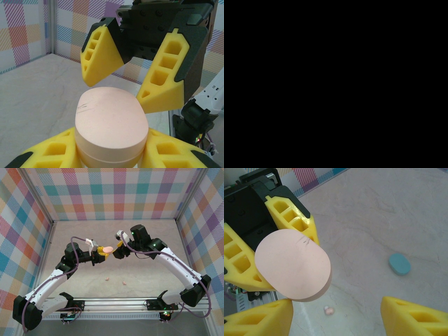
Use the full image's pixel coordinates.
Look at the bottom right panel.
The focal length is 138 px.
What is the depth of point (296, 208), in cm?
11.9
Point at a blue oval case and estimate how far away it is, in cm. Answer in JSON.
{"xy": [399, 264], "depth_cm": 35.3}
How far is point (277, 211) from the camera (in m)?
0.120
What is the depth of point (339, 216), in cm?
50.6
